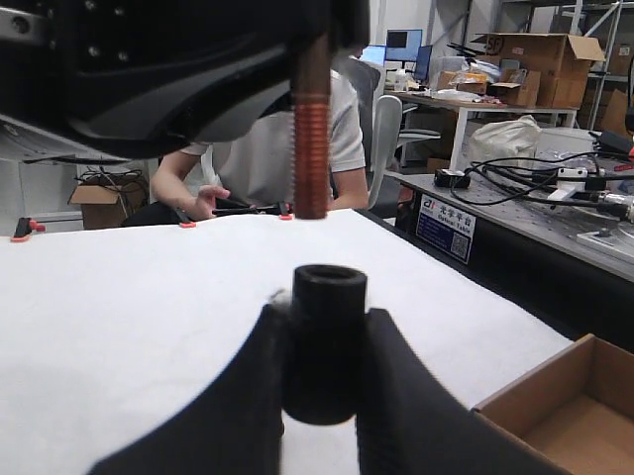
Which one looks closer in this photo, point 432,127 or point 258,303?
point 258,303

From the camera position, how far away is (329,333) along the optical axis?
10.7 cm

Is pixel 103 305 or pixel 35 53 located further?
pixel 103 305

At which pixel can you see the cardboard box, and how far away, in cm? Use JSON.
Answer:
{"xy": [555, 415], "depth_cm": 34.2}

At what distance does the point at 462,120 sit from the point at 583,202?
7.616ft

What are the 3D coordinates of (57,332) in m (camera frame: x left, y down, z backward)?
(0.224, 0.096, -0.405)

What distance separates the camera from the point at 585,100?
3188 millimetres

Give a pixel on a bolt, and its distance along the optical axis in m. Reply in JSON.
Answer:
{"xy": [312, 149], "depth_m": 0.108}

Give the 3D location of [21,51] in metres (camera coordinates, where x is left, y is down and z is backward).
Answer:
(0.079, -0.043, -0.125)

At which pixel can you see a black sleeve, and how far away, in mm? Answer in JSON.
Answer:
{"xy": [324, 337], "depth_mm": 107}

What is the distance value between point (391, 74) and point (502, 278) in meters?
2.973

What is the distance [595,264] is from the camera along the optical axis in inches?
18.98

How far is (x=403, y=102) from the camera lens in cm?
316.5

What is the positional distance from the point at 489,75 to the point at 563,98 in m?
0.442

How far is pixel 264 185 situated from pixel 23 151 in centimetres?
81.7

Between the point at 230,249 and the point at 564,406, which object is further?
the point at 230,249

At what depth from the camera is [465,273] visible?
57.6cm

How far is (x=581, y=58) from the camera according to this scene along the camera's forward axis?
2.749 m

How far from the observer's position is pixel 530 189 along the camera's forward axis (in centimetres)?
67.9

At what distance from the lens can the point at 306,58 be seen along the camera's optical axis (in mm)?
106
